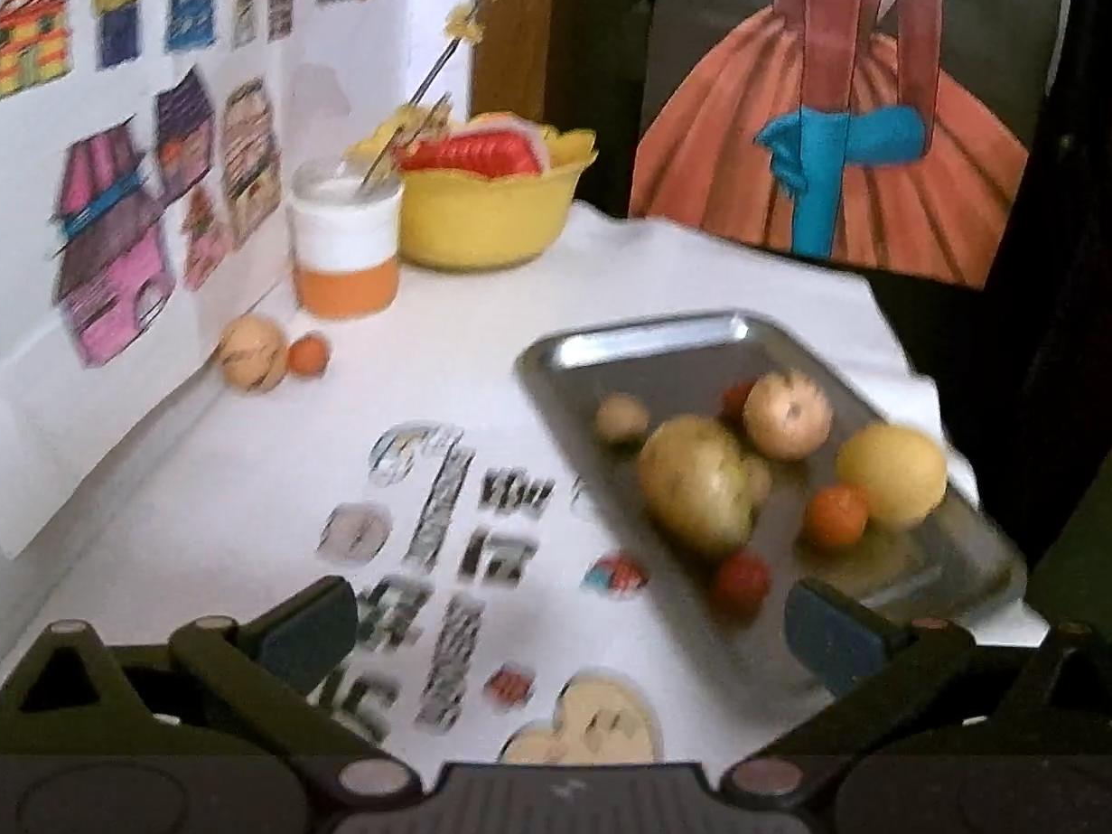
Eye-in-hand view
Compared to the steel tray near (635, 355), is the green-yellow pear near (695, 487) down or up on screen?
down
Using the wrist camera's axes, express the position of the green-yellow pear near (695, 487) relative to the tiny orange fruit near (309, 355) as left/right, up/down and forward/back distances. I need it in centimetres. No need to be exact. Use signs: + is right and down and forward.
23, 7, -10
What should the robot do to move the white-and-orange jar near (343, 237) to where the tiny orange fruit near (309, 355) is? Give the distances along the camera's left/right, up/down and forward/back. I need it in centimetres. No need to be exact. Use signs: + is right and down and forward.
-1, 9, -3
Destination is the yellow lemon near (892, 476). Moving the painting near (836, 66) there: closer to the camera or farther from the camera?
closer
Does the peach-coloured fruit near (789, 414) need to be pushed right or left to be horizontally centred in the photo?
left
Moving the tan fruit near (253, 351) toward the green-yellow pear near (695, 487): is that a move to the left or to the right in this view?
right
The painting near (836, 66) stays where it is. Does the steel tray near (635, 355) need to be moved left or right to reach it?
right
